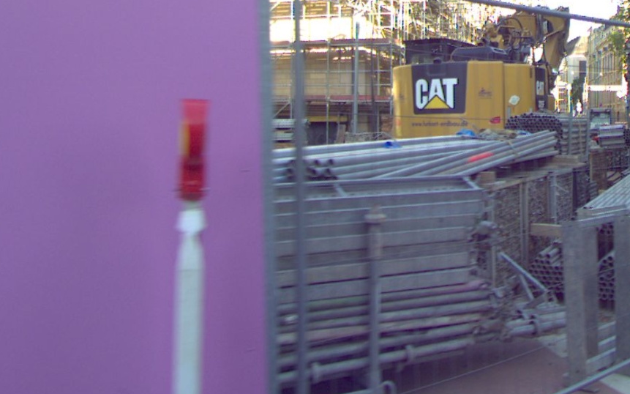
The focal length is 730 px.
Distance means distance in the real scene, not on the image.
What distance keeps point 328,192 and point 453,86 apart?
31.5 feet

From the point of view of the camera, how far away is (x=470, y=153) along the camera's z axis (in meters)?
5.66

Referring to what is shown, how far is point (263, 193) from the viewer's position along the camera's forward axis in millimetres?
3722

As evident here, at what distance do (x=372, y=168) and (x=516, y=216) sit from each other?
2236 millimetres

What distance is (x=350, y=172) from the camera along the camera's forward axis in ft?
13.6

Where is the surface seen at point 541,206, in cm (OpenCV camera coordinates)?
(212, 10, 662)

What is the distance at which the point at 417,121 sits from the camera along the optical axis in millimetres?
13275

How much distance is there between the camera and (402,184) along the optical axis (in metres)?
3.89

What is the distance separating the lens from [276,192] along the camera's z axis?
372 cm

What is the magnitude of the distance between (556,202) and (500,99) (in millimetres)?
5865

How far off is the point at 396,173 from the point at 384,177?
658 mm

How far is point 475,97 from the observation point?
12.6 meters

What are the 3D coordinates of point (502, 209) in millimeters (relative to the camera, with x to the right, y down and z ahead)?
(1527, 108, 5810)

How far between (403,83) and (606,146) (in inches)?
155

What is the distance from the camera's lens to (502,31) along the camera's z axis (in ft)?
48.3

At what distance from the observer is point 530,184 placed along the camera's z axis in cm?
628

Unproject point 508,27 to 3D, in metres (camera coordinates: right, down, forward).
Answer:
(4.32, -3.64, 15.66)

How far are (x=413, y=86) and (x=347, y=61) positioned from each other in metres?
15.4
